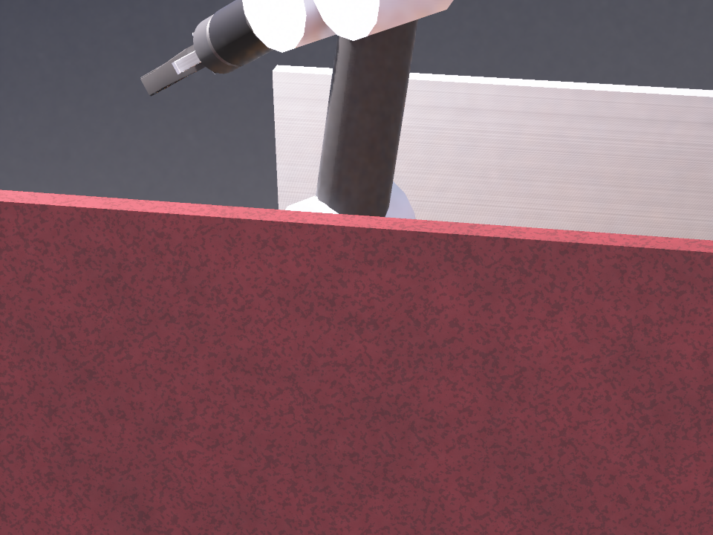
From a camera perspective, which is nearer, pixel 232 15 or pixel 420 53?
pixel 232 15

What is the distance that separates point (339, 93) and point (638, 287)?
0.821 meters

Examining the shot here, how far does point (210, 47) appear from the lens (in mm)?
2715

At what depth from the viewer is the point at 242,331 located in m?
1.882

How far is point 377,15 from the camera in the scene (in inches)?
97.00

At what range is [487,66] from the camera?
5.452 metres

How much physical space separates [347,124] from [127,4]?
133.08 inches

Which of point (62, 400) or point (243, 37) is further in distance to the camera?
point (243, 37)

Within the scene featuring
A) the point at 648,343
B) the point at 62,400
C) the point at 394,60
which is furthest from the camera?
the point at 394,60

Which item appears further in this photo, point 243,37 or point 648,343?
point 243,37

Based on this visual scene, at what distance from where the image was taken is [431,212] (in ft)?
9.737

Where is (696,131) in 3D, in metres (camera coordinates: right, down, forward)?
(0.367, -0.147, 2.851)

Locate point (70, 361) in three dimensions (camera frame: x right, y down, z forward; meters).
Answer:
(-0.208, 0.069, 1.927)

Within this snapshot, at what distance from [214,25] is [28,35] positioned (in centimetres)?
307.3

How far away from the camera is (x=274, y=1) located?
2.582 meters

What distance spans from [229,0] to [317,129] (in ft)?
9.751

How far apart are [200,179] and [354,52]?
7.963ft

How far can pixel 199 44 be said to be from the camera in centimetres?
272.8

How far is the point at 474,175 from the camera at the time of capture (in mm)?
2936

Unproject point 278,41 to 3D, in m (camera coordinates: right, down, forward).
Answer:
(-0.076, -0.222, 2.596)

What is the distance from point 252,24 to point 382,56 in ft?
0.536

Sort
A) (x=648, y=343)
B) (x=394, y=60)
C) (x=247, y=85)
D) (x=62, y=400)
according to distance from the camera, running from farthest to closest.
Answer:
(x=247, y=85) → (x=394, y=60) → (x=62, y=400) → (x=648, y=343)

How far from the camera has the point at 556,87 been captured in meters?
2.871
